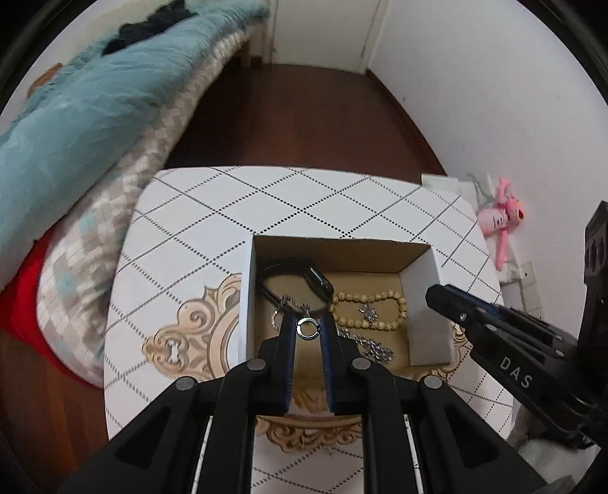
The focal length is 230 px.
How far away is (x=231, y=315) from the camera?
223 millimetres

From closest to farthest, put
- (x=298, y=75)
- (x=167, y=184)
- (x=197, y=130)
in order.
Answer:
(x=167, y=184) → (x=197, y=130) → (x=298, y=75)

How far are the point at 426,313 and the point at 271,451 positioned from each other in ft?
0.69

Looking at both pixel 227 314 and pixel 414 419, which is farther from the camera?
pixel 227 314

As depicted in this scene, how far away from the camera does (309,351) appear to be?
219 millimetres

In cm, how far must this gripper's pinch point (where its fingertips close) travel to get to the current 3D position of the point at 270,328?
10.4

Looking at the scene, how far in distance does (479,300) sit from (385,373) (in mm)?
120

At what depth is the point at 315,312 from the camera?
22.9 centimetres

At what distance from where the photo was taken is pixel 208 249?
249 millimetres

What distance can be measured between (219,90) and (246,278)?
1602 millimetres

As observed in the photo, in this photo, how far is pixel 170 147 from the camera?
0.37 m

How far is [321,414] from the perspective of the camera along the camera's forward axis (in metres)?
0.19

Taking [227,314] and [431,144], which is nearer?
[227,314]

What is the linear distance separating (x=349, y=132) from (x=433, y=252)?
44.48 inches

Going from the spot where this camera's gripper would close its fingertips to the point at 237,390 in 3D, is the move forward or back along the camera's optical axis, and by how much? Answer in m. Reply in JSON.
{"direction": "back", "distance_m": 0.070}

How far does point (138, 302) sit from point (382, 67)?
6.875 feet

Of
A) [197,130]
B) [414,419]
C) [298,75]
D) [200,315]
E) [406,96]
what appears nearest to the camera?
[414,419]

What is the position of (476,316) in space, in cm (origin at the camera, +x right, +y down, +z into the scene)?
(10.6, 3.6, 11.3)

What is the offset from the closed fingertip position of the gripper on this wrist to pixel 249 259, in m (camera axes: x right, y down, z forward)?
(-0.042, -0.034, 0.045)

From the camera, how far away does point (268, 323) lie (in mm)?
224

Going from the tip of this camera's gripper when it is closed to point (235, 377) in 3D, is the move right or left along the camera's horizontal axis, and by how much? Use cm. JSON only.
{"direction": "left", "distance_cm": 2.2}

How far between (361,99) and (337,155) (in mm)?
769

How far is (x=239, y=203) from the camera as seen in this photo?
0.28 m

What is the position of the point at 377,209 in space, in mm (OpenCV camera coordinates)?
(100, -67, 309)

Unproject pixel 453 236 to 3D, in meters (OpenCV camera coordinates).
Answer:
(0.233, -0.034, 0.315)

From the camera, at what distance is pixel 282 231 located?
272 millimetres

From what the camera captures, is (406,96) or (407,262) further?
(406,96)
